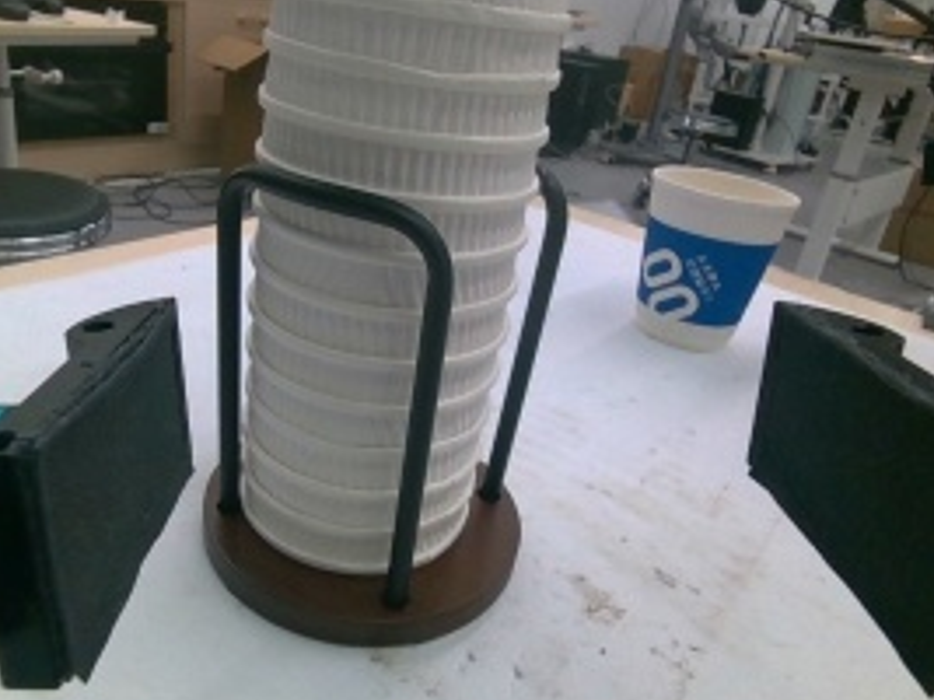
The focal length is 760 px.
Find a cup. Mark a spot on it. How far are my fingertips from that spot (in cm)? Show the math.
Where the fingertips would meet: at (467, 385), depth ≈ 11.4 cm
Cup: at (718, 215), depth ≈ 40.1 cm
Forward = object depth - fingertip depth = 40.1 - 11.4 = 28.7 cm
Right of the fingertips ≈ 15.8 cm
Down from the fingertips ≈ -7.1 cm
Total distance = sqrt(forward^2 + right^2 + down^2) = sqrt(28.7^2 + 15.8^2 + (-7.1)^2) = 33.5 cm
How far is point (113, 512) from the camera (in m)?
0.080
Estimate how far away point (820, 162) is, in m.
4.290
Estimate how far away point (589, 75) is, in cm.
409.9
